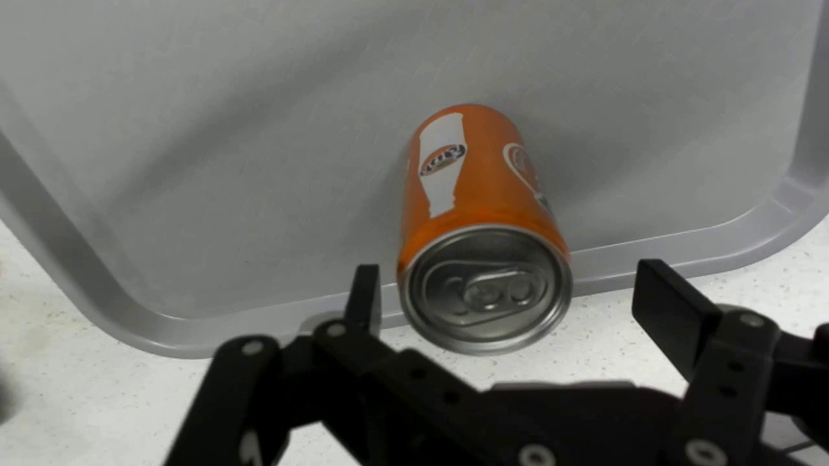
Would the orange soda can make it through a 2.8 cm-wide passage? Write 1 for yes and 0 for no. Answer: 0
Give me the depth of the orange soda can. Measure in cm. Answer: 15.5 cm
